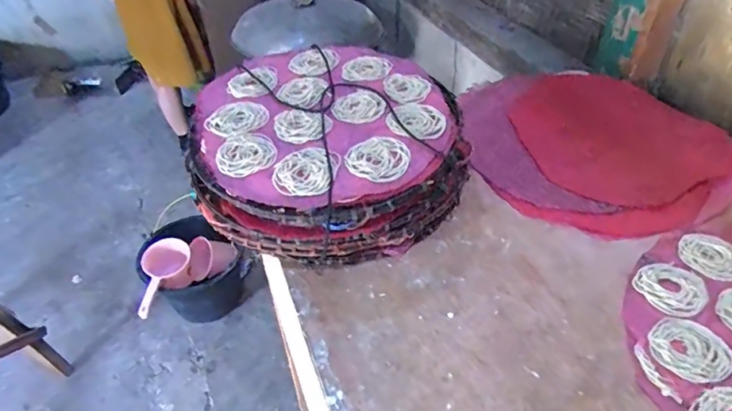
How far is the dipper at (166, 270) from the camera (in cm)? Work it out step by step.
Edges: (150, 245), (146, 318)
Real size ≈ 21.5 cm
Size in pixels = sqrt((150 - 146)^2 + (318 - 245)^2) = 73 px
Focal length ≈ 500 px
Depth = focal length * real size / size in pixels = 500 * 21.5 / 73 = 147.3 cm
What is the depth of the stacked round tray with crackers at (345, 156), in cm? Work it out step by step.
Edges: (185, 155), (468, 155)
Real size ≈ 38.8 cm
Size in pixels = 468 - 185 = 283 px
Depth = focal length * real size / size in pixels = 500 * 38.8 / 283 = 68.6 cm
